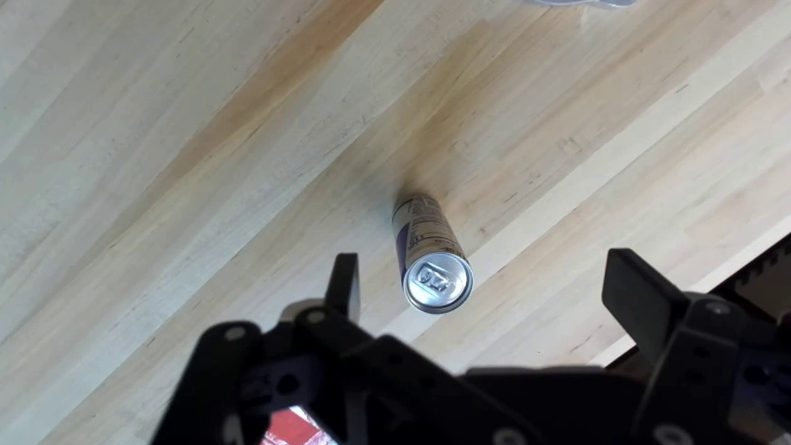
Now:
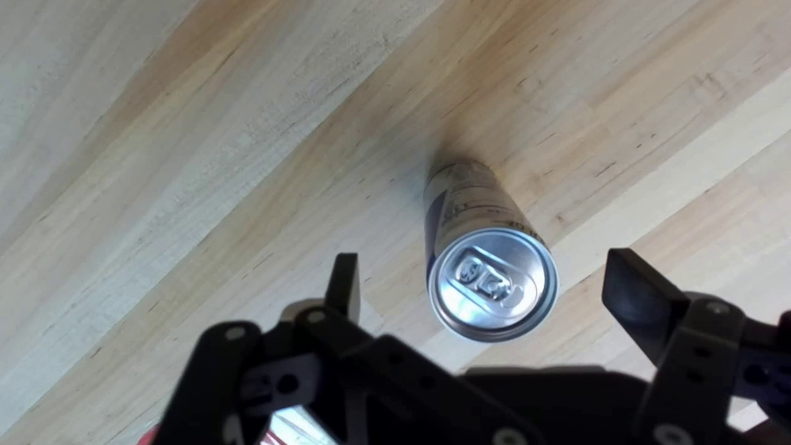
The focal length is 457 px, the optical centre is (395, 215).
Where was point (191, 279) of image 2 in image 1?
[225, 284]
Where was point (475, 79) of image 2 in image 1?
[424, 143]
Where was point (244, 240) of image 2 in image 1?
[265, 255]
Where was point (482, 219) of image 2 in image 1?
[432, 247]
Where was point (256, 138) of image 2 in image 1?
[274, 184]
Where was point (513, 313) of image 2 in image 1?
[450, 297]
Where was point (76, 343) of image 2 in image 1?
[135, 336]
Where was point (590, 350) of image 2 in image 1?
[507, 316]
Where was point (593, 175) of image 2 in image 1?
[502, 202]
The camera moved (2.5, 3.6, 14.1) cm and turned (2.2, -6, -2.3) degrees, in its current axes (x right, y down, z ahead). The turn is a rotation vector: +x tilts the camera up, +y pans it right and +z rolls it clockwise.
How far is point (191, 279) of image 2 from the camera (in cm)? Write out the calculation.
Same point in image 1: (225, 284)
Lens distortion: small
Without the rotation = (225, 284) rotated by (-2.2, 6, 2.3) degrees = (274, 294)
Disparity in x = 274 − 191 = 83 px
Pixels from centre = 274 − 395 = -121 px
Depth = (focal length × move right − pixels from centre × move ahead) / disparity = (457 × 2.5 − (-121) × 14.1) / 83 = (1142.5 − (-1706.1)) / 83 = 2848.6 / 83 = 34.3 cm
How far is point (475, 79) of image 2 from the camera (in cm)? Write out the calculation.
Same point in image 1: (424, 143)
Lens distortion: small
Without the rotation = (424, 143) rotated by (-2.2, 6, 2.3) degrees = (475, 162)
Disparity in y = 162 − 79 = 83 px
Pixels from centre = 162 − 215 = -53 px
Depth = (focal length × move down − pixels from centre × move ahead) / disparity = (457 × 3.6 − (-53) × 14.1) / 83 = (1645.2 − (-747.3)) / 83 = 2392.5 / 83 = 28.8 cm
